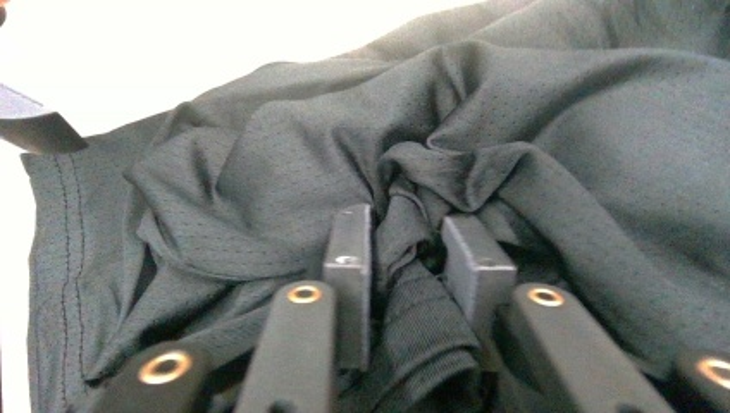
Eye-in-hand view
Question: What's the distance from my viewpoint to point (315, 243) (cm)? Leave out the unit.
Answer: 11.2

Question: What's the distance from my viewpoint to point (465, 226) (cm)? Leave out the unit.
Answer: 9.2

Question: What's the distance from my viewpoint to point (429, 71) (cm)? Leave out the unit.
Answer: 13.1

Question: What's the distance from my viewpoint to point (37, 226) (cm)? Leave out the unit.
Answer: 13.4

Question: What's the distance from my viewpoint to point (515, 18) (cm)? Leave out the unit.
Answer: 16.2

